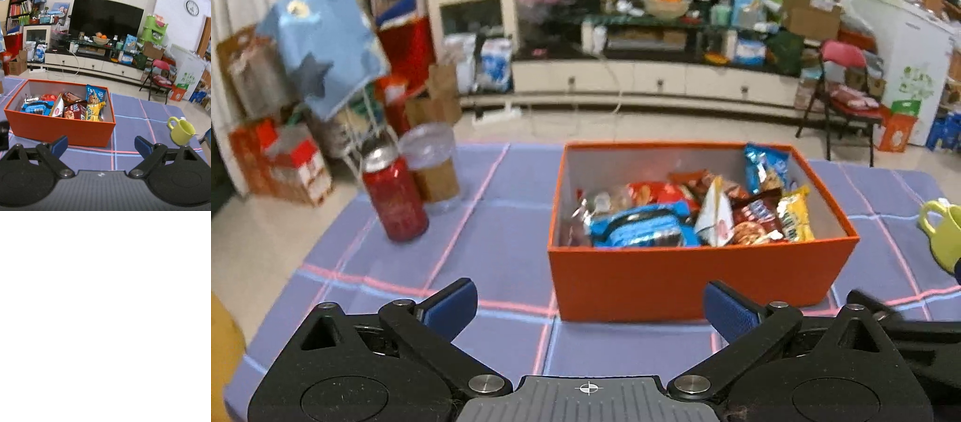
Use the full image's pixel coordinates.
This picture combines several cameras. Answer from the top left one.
- lens-to-point at (46, 25) distance (millimeters): 1251
- far object the point at (54, 45) vs the yellow-green mug at (180, 130): point at (54, 45)
- camera-to-point at (124, 115) distance (millimeters): 480
- the point at (101, 93) depth (from camera) (millimeters): 405
